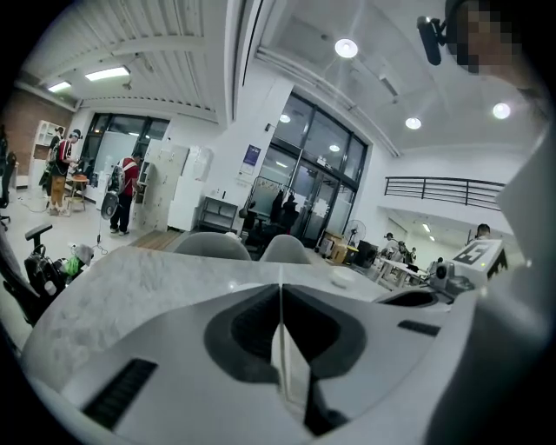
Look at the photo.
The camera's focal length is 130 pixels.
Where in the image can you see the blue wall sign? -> <253, 156>
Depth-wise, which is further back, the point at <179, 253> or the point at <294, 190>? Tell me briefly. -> The point at <294, 190> is the more distant one.
